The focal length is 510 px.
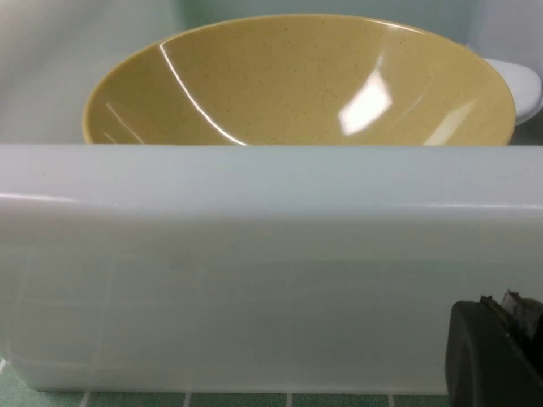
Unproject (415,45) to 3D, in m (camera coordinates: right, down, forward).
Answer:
(0.095, -0.104, 0.334)

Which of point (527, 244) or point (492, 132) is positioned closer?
point (527, 244)

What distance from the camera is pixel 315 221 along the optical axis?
12.5cm

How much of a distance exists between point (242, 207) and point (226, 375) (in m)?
0.129

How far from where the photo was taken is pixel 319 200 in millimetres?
127

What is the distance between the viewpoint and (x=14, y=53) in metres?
0.276

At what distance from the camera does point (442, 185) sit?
130mm

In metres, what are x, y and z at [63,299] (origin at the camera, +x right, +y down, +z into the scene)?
(-0.072, 0.033, 0.183)

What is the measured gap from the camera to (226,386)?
0.241 meters

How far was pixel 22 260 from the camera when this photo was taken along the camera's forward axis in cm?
16.4

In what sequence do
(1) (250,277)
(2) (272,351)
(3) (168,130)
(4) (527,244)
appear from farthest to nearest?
(3) (168,130) → (2) (272,351) → (1) (250,277) → (4) (527,244)

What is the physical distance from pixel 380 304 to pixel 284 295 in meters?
0.033

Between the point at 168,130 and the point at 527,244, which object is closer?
the point at 527,244

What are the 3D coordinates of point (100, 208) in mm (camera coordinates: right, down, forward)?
(-42, 1, 129)

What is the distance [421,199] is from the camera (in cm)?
12.6

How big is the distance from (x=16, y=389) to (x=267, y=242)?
19.2 cm

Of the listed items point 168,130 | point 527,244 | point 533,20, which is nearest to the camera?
point 527,244

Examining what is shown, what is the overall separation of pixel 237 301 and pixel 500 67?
37.0 cm

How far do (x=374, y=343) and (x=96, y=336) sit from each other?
109 millimetres

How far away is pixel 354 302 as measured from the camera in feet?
0.570

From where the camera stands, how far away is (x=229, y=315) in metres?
0.186

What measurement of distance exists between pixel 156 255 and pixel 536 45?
1.398 feet

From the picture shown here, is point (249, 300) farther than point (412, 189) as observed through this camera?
Yes
